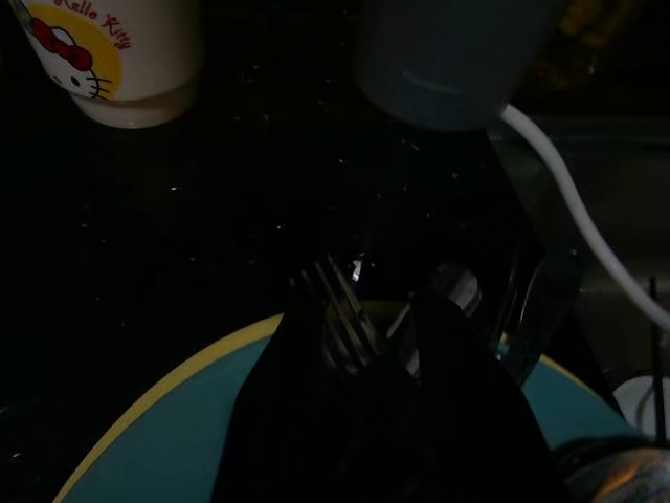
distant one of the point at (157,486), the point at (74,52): The point at (74,52).
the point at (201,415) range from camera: 120 mm.
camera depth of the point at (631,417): 371 mm.
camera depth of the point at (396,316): 141 mm.
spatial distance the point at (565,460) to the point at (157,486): 121 mm.
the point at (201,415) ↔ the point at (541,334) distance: 111 mm.
